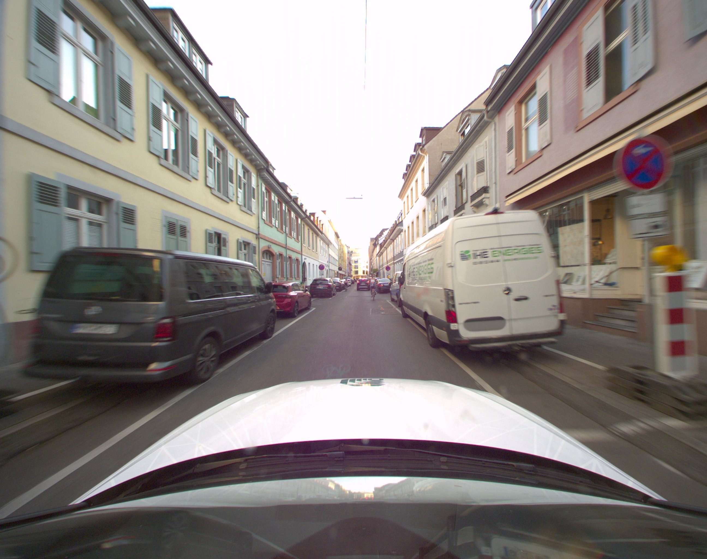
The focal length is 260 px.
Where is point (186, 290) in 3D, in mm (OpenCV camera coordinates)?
(-2338, 161, 3597)

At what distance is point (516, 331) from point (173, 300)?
5.15 meters

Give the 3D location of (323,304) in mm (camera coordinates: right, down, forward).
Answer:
(-2136, 1600, 16396)

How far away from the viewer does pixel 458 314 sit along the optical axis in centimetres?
446

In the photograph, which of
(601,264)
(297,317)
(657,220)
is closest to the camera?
(657,220)

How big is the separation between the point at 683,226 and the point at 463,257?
500 centimetres

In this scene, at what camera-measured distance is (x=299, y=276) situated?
84.6ft

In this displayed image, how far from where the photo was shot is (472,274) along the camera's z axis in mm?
4453

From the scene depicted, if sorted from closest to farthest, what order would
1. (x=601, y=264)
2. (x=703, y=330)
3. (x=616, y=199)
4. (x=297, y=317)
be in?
(x=703, y=330) → (x=616, y=199) → (x=601, y=264) → (x=297, y=317)

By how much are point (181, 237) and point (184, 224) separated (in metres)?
0.44

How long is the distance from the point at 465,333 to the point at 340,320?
578 cm

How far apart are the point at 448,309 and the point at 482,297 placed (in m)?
0.64

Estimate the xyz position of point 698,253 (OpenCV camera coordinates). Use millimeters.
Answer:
(6388, -458, 4966)

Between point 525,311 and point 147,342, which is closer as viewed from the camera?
point 147,342

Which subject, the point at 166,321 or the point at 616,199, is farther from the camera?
the point at 616,199

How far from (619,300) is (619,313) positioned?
51 cm

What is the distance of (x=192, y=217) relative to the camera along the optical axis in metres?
9.56

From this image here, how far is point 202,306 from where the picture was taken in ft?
12.8

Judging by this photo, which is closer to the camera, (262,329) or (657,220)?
(657,220)

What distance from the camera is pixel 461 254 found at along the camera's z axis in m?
4.40

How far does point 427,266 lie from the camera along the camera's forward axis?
5719 mm

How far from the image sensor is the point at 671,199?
212 inches

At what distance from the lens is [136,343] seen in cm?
329
